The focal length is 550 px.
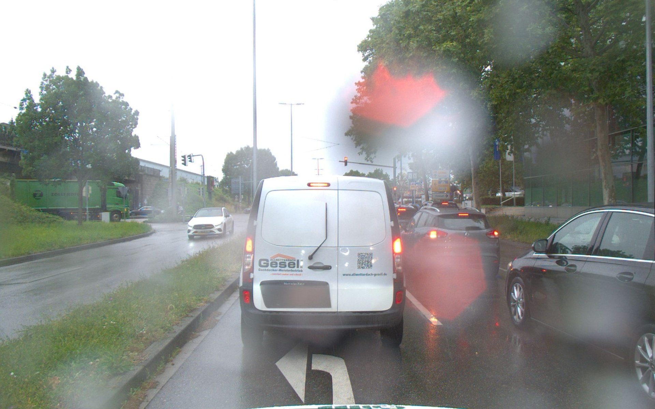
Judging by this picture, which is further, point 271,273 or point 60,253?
point 60,253

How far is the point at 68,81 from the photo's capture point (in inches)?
1199

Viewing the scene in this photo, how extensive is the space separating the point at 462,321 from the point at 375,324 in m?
6.35

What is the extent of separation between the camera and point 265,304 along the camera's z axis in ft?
17.9

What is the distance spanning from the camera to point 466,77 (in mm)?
18423

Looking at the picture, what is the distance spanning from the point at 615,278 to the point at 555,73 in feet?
47.5

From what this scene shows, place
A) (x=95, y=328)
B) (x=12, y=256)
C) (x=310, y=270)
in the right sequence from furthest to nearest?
(x=12, y=256), (x=95, y=328), (x=310, y=270)

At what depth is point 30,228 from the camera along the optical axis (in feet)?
90.0

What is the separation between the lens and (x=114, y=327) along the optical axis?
5551 mm

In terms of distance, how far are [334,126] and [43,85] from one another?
103ft

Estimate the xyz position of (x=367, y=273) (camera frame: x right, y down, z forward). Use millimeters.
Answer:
(345, 694, 5506)

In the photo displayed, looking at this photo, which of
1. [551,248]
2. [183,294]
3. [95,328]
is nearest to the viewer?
[95,328]

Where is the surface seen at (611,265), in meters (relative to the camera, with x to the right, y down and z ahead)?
(2.53, 0.56, 5.00)

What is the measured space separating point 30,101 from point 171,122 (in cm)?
2112

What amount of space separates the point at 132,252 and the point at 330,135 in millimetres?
16054

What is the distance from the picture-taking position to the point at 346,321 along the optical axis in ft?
17.6

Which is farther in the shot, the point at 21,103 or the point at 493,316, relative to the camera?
the point at 21,103

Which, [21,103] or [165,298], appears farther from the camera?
[21,103]

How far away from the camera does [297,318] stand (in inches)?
212

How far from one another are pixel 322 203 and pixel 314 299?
0.91 meters

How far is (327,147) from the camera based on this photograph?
5466mm

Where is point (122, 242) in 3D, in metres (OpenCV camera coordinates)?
(-10.18, 1.89, 26.68)

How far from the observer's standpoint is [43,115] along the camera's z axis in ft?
100
